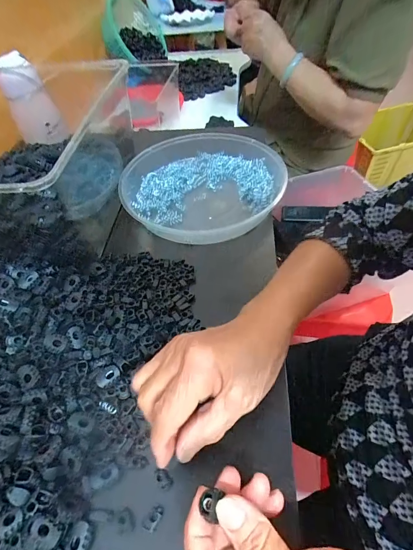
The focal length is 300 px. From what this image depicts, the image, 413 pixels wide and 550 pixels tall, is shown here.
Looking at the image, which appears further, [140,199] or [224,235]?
[140,199]

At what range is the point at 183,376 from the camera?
0.615 ft

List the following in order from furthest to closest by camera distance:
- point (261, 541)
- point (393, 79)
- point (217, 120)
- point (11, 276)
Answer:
point (217, 120), point (393, 79), point (11, 276), point (261, 541)

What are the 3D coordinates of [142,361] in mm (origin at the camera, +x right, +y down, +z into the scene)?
(-63, 84, 294)

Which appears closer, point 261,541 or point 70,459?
point 261,541

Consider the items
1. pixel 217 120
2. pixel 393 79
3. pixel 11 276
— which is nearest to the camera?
pixel 11 276

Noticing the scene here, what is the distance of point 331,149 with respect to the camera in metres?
0.840

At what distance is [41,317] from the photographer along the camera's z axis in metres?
0.289

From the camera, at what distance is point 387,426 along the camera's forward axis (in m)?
0.265

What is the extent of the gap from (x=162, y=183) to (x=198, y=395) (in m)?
0.357

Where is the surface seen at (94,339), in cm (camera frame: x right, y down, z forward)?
(-11.4, 6.6, 30.4)

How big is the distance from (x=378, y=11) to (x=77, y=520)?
2.929ft

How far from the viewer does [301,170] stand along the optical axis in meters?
0.874

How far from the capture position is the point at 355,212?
31.2 cm

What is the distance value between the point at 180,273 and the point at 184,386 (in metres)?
0.185

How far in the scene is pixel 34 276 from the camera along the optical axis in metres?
0.327

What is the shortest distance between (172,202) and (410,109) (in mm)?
1979

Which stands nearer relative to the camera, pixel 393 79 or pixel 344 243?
pixel 344 243

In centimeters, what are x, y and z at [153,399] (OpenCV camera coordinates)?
(-3.7, 8.7, 20.9)

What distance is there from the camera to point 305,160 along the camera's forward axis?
86.9 cm

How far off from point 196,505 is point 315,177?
0.686 metres

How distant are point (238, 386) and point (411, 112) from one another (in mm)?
2158

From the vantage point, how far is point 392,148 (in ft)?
4.583
